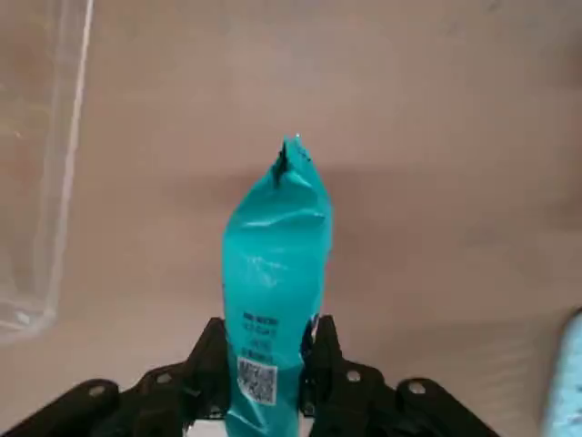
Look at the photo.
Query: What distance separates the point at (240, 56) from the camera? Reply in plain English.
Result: In camera coordinates, the point at (240, 56) has a depth of 28.3 centimetres.
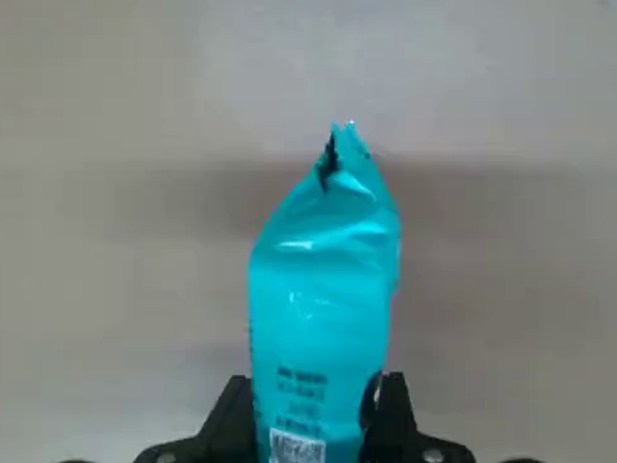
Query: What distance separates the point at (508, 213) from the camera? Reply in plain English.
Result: In camera coordinates, the point at (508, 213) has a depth of 18.8 centimetres.
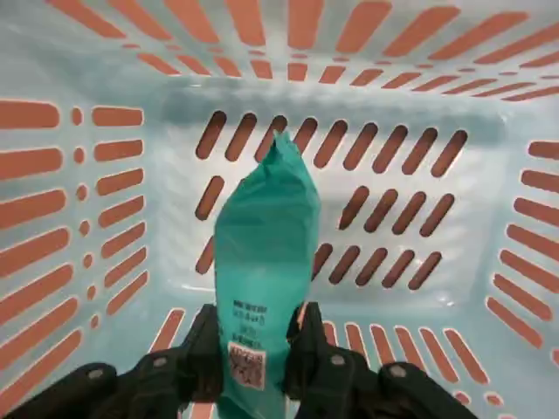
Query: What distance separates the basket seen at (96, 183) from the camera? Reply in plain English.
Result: In camera coordinates, the basket seen at (96, 183) has a depth of 18.5 centimetres.
